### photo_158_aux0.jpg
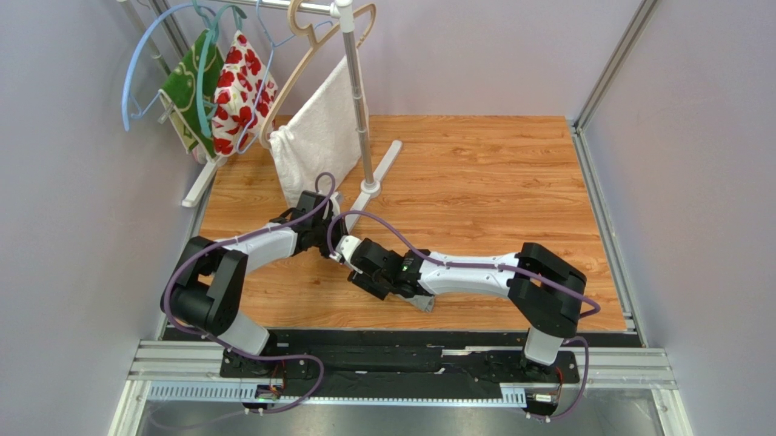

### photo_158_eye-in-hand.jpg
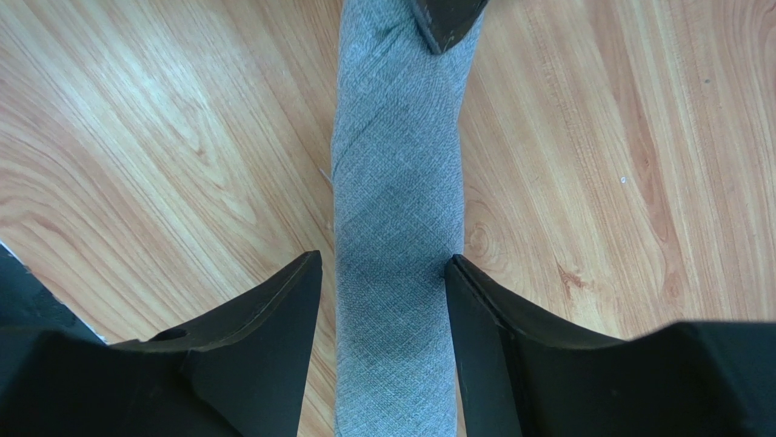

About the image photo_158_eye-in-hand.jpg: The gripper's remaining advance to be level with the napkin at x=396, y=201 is 0.8 centimeters.
